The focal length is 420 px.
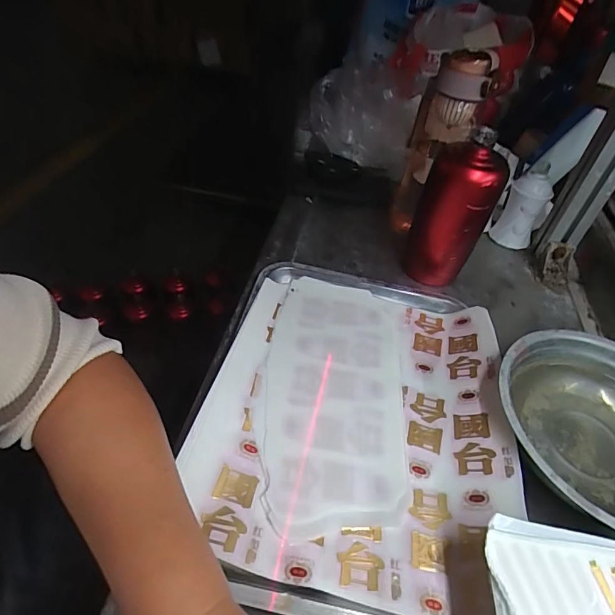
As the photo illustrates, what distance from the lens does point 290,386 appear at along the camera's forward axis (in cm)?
40.9

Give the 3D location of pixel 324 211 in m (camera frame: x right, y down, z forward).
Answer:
(0.027, -0.149, 0.654)

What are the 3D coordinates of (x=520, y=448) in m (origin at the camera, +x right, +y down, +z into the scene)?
(0.177, 0.118, 0.352)

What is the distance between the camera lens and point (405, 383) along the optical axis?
1.404 ft

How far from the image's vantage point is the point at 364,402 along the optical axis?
1.332 feet

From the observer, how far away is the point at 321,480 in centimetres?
34.9

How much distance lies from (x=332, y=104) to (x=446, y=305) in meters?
0.454

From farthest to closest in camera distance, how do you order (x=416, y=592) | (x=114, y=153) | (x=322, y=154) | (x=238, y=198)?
1. (x=114, y=153)
2. (x=238, y=198)
3. (x=322, y=154)
4. (x=416, y=592)

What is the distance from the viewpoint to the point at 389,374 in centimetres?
43.2

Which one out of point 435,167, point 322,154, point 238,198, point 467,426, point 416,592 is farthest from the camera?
point 238,198

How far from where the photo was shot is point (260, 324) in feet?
1.463

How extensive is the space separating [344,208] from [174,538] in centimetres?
54.1

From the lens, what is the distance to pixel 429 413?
1.327ft

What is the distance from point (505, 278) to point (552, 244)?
77 millimetres

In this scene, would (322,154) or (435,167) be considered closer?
(435,167)

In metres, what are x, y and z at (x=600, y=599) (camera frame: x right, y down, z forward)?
(0.183, 0.182, 0.263)

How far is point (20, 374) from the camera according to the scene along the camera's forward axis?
0.253m

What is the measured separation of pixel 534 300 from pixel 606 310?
0.454 feet

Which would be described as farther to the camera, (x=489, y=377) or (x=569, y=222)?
(x=569, y=222)

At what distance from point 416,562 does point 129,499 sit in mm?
215

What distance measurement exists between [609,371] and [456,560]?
0.255m

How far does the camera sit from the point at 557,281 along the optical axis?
1.894 feet

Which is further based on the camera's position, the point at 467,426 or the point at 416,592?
the point at 467,426
